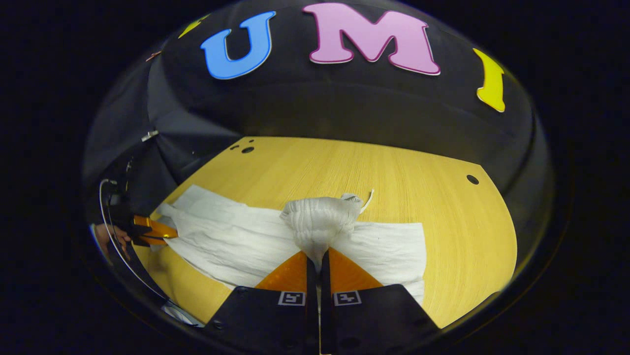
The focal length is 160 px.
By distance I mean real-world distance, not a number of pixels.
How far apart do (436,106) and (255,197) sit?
0.616 metres

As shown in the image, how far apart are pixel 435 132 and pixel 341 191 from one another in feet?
1.409

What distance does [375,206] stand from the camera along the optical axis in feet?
1.028

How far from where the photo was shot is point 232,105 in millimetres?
496

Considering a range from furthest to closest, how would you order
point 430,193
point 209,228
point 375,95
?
point 375,95 → point 430,193 → point 209,228

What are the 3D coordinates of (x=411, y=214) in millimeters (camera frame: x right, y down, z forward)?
(200, 79, 282)

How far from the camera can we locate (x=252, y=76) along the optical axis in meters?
0.380

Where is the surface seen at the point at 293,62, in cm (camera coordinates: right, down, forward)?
(-6.6, -39.7, 33.4)

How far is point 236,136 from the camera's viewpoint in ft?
2.163

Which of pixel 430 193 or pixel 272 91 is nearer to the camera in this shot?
pixel 430 193

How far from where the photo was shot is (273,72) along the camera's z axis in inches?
14.56

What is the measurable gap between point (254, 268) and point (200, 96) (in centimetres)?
74.3

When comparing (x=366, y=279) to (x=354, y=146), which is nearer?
(x=366, y=279)

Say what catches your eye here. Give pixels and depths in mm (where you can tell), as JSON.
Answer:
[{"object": "thin cable", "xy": [110, 236]}, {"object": "trousers", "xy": [236, 236], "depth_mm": 248}, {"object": "tabletop", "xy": [393, 182], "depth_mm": 371}]

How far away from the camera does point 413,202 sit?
308mm

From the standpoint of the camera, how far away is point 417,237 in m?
0.220

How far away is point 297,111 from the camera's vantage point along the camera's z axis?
1.664 ft

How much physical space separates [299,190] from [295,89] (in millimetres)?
364
